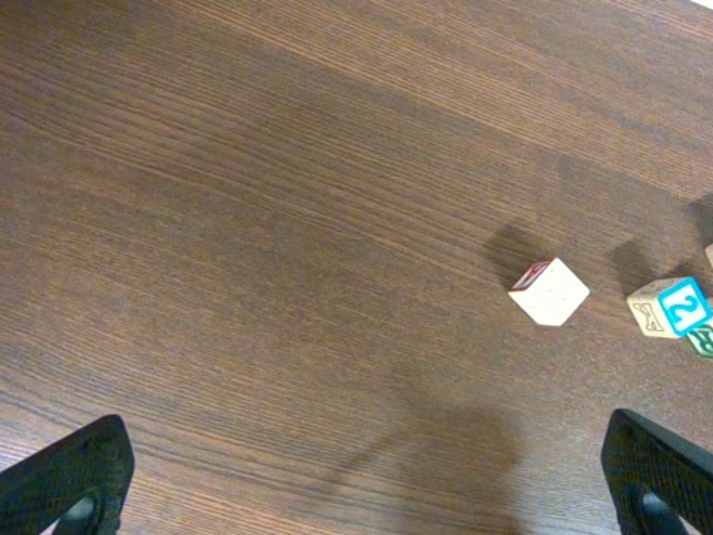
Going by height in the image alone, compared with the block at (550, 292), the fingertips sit lower.
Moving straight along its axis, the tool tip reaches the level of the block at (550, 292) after 0.19 m.
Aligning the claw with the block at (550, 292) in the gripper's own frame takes 0.11 m to the right and 0.07 m down.
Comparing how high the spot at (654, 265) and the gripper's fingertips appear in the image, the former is higher.
